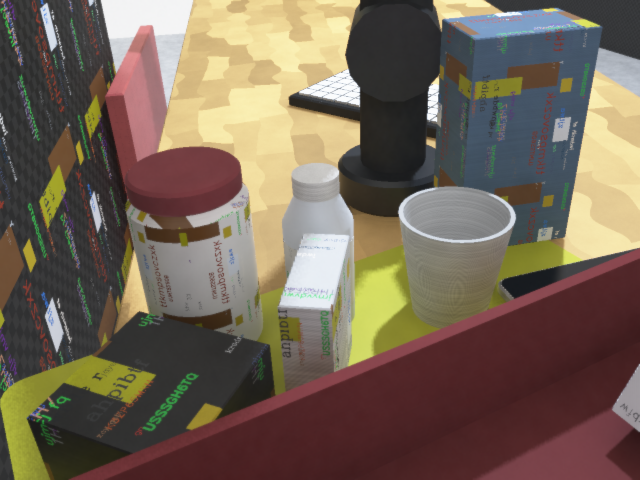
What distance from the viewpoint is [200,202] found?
365 millimetres

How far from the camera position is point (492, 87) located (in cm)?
45.8

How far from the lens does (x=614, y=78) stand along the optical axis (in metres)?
3.345

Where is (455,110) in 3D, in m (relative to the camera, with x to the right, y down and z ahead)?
(0.101, -0.097, 0.489)

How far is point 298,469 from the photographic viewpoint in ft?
1.040

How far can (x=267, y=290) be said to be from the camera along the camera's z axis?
497 mm

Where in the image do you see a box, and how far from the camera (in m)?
[516, 111], 0.472 m

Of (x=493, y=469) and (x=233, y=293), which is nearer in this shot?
(x=493, y=469)

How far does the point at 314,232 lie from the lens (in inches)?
16.10

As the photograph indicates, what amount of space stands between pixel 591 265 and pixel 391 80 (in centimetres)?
21.0

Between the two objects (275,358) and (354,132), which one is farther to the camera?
(354,132)

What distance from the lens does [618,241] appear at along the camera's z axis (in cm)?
53.5

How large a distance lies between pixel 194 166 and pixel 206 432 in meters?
0.168

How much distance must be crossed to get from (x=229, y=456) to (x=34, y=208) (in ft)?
2.800

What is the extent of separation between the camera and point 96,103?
4.891 ft

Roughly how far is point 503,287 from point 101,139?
1240 mm

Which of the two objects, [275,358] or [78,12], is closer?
[275,358]

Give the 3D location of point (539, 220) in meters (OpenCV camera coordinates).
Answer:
(0.176, -0.016, 0.526)
